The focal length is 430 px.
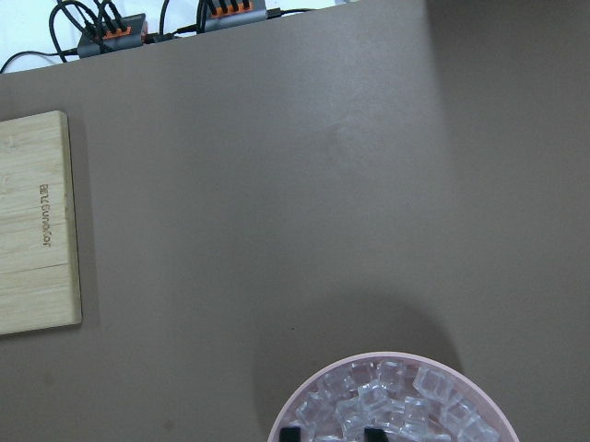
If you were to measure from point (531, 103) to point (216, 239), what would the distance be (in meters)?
0.357

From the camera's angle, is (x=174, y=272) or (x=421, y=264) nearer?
(x=421, y=264)

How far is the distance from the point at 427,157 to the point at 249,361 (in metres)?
0.279

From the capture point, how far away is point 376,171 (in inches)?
17.56

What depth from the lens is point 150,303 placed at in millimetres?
456

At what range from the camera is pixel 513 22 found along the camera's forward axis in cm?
45.0

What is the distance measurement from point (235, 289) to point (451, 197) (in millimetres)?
241

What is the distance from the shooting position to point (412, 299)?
424 mm

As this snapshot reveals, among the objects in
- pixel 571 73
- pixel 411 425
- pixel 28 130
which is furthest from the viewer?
pixel 28 130

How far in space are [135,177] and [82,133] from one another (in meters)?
0.086

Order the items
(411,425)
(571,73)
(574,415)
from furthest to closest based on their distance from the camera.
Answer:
(571,73) > (574,415) > (411,425)

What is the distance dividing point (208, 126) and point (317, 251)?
18.5 cm

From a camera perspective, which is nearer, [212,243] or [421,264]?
[421,264]

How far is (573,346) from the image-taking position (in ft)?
1.315

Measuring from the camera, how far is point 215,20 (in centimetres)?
56.9

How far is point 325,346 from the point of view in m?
0.428

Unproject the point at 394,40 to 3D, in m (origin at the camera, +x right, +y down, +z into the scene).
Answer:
(0.106, -0.194, 0.463)

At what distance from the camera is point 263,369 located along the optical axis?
43.2 centimetres

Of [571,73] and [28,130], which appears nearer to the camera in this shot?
[571,73]

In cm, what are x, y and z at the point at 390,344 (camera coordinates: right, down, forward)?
(9.3, 12.4, 42.1)

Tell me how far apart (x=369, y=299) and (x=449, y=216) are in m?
0.117

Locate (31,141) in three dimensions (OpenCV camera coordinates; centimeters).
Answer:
(-29.8, -8.9, 48.0)

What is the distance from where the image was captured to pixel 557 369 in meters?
0.400
